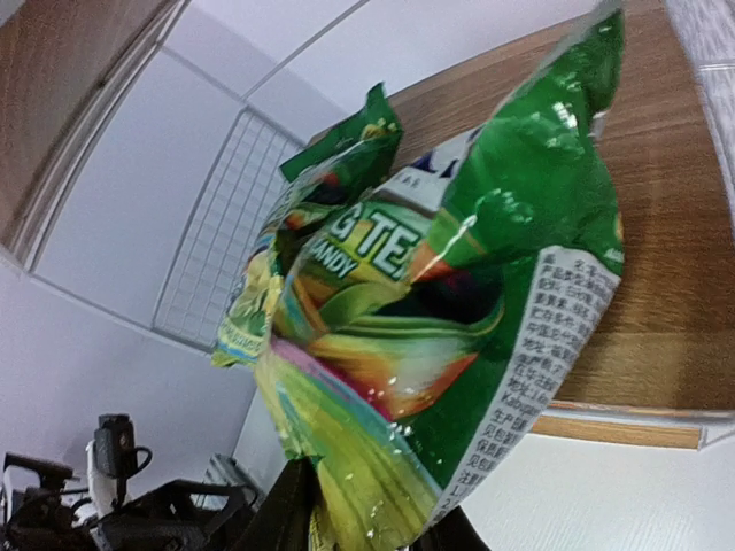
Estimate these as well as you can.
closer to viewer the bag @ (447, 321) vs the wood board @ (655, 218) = The bag.
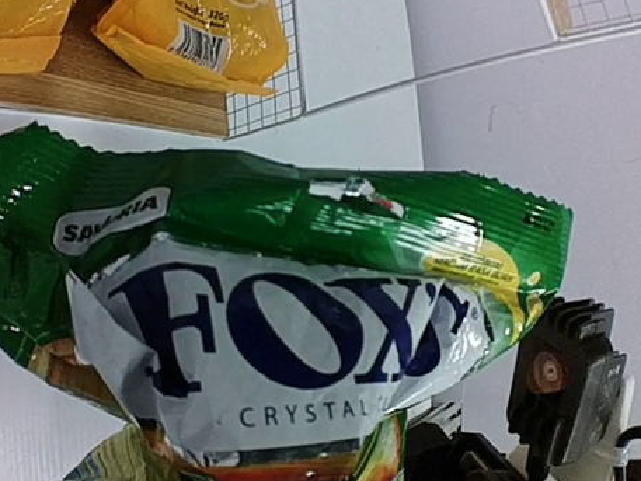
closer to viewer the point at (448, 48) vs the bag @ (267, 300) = The bag @ (267, 300).
